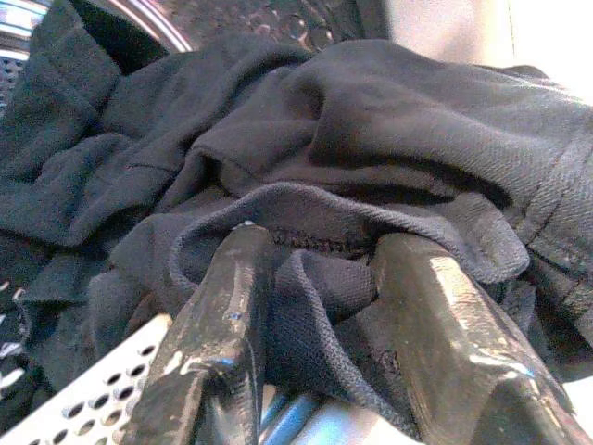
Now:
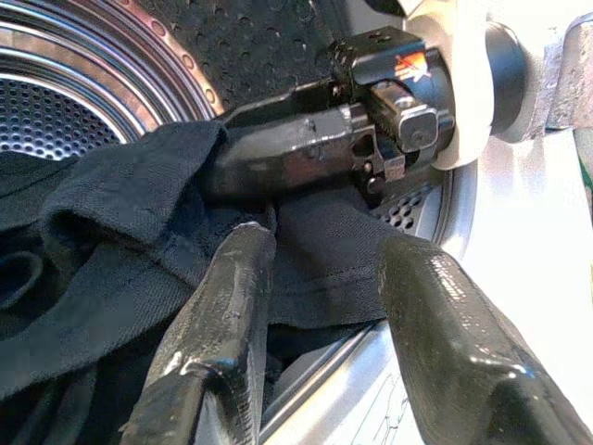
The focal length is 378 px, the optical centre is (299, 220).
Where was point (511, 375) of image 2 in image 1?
on the gripper
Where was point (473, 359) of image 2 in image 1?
on the gripper
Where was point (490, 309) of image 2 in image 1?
on the gripper
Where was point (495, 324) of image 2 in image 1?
on the gripper
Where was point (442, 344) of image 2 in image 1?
on the gripper
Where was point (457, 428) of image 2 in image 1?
on the gripper
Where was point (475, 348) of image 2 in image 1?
on the gripper
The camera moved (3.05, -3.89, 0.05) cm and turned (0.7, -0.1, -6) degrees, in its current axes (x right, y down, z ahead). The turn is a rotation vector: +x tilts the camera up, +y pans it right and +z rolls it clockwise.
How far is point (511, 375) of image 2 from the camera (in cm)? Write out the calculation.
Same point in image 1: it moves with the camera, so can't triangulate
Depth by eye: about 5.3 cm
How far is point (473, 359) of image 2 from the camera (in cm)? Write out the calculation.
Same point in image 1: it moves with the camera, so can't triangulate
Depth by eye: about 5.5 cm
